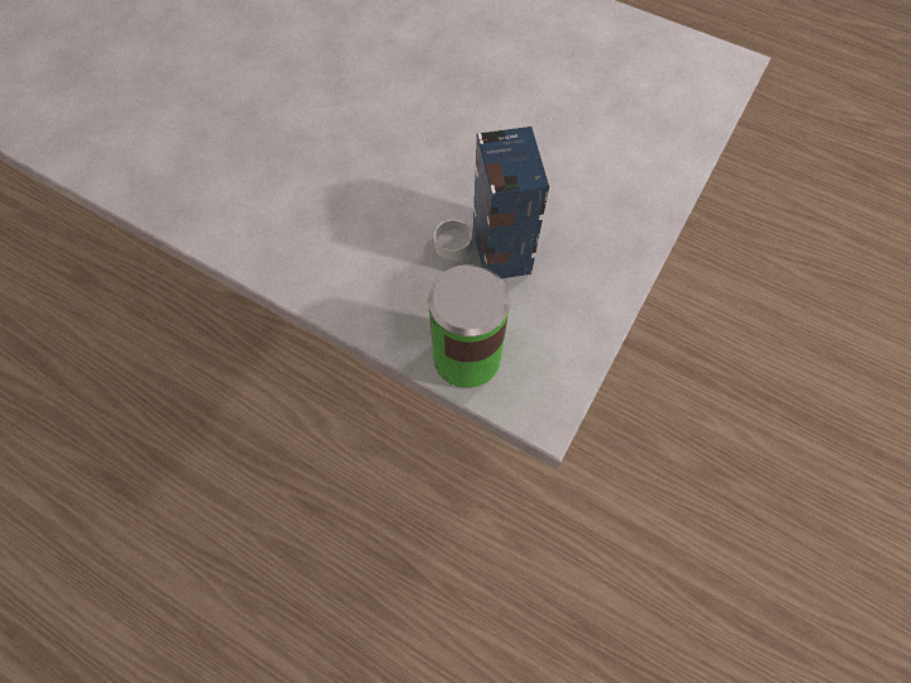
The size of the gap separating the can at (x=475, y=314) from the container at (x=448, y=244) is 3.2 inches.
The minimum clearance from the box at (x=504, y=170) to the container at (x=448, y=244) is 0.2 inches.
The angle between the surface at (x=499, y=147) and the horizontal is 0 degrees.
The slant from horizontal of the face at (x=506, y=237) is 90 degrees.
